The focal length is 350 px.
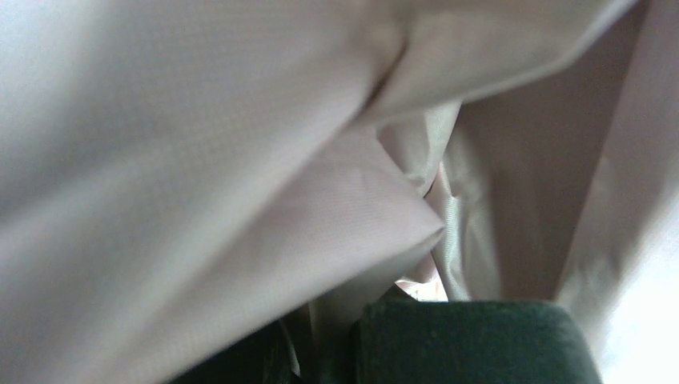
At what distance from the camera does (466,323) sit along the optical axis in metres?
0.032

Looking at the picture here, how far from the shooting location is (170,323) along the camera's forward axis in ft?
0.108

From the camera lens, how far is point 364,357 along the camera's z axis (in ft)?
0.101

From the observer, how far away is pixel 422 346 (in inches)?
1.22

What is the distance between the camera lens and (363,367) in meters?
0.030

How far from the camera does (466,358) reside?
0.030 m

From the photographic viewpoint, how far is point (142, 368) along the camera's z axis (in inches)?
1.19

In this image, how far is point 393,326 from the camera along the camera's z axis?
0.106 ft

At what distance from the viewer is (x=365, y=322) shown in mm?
33
